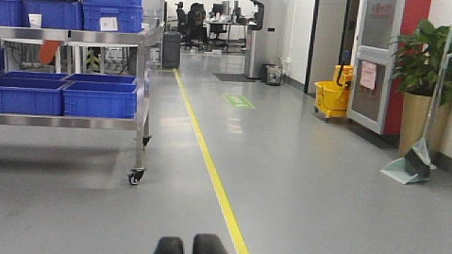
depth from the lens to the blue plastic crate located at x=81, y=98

About 2681 millimeters.

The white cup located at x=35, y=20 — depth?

About 2571 millimeters.

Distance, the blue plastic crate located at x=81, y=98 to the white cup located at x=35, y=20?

About 485 millimeters.

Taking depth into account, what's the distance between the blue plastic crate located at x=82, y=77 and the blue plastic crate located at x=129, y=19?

About 683 millimeters.

